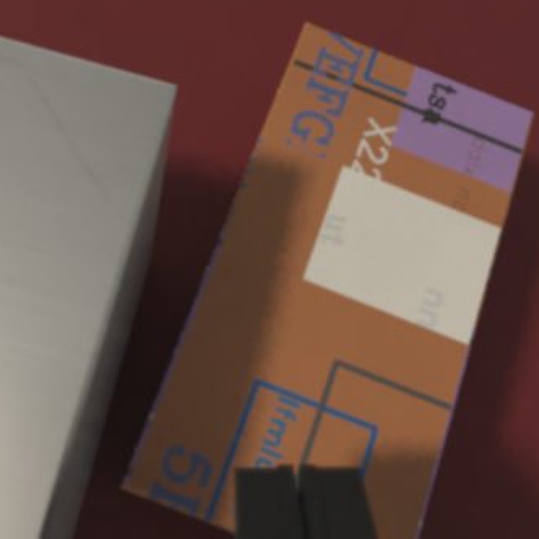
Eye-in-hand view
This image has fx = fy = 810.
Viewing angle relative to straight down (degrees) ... 19°
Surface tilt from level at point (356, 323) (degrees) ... 0°
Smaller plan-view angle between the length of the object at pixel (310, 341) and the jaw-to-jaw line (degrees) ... 69°
